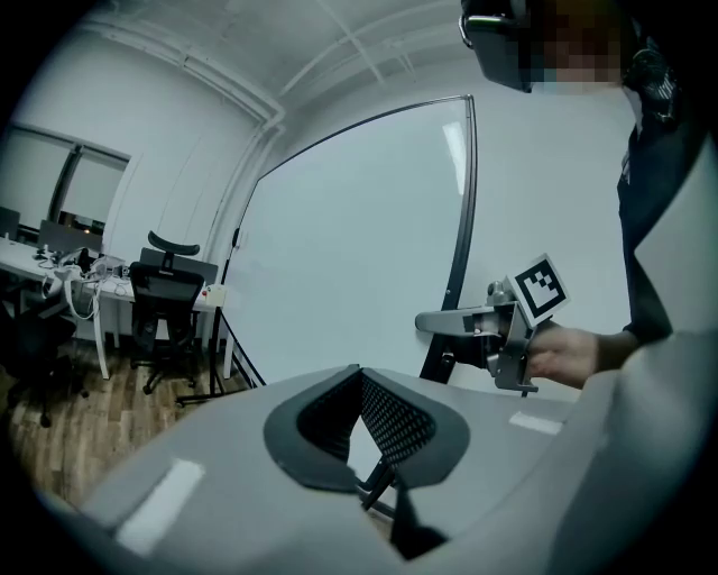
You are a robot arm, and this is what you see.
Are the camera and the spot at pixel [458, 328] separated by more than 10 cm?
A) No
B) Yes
B) Yes
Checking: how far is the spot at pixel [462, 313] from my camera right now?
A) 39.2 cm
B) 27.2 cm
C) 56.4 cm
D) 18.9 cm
D) 18.9 cm
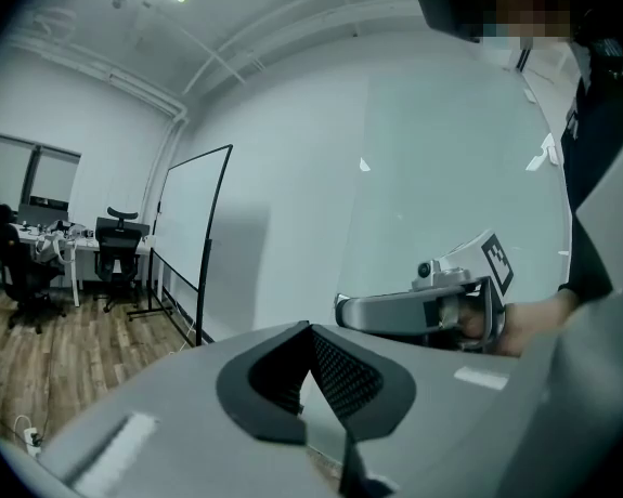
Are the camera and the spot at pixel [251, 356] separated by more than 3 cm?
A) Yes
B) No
A) Yes
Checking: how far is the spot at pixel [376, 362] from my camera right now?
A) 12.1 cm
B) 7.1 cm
B) 7.1 cm
